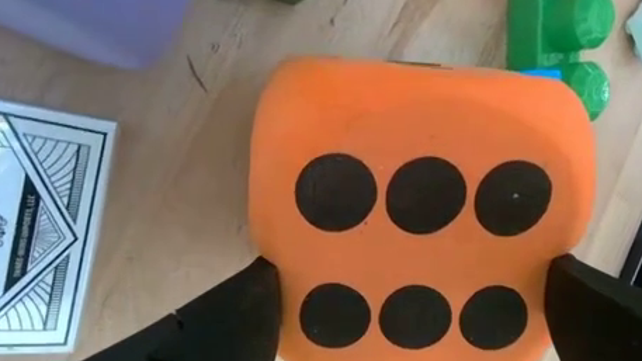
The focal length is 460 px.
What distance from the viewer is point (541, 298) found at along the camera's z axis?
0.10 meters

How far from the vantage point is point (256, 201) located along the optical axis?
0.10 meters

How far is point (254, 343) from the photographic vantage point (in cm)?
8.5

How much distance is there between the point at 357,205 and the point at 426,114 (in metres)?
0.02

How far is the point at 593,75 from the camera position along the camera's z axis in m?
0.17

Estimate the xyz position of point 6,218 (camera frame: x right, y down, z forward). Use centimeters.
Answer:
(-7.9, 1.0, 12.2)

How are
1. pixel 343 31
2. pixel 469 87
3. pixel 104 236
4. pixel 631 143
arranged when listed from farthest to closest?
pixel 631 143
pixel 343 31
pixel 104 236
pixel 469 87

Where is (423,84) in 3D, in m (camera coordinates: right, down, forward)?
(0.020, -0.019, 0.088)

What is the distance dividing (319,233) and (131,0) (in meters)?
0.05

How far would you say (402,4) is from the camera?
17.9cm

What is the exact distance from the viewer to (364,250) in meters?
0.10

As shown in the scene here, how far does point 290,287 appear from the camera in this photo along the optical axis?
10.1 centimetres

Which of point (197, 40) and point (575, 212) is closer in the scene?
point (575, 212)

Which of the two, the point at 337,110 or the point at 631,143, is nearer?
the point at 337,110

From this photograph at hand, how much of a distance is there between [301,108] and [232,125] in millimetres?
74

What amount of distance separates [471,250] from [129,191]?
10.7cm

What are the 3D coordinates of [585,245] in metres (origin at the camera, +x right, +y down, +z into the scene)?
(0.156, 0.038, 0.253)

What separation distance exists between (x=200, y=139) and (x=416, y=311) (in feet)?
0.31

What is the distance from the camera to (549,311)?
0.09m

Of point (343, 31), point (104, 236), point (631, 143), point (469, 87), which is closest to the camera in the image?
point (469, 87)

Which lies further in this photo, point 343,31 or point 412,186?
point 343,31

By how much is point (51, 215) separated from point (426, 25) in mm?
147

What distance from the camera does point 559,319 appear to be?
0.293 ft
